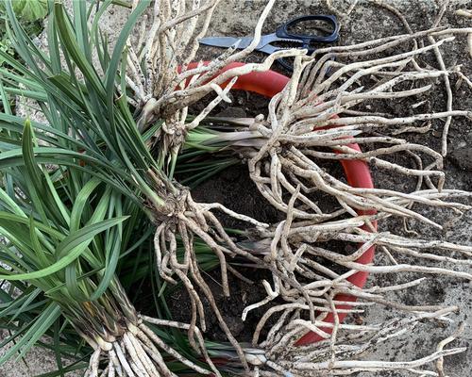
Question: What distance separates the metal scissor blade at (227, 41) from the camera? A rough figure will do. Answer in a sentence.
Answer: I'd say 1.3 metres.

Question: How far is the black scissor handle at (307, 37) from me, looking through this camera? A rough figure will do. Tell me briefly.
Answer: About 1.3 metres.

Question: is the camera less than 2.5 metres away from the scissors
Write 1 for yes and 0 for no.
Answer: 1

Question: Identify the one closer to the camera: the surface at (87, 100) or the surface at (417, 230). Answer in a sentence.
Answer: The closer one is the surface at (87, 100).

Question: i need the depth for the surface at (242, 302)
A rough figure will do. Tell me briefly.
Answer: 1.2 metres, roughly.

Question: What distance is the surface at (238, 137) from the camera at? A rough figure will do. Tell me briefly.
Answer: Close to 1.2 metres.

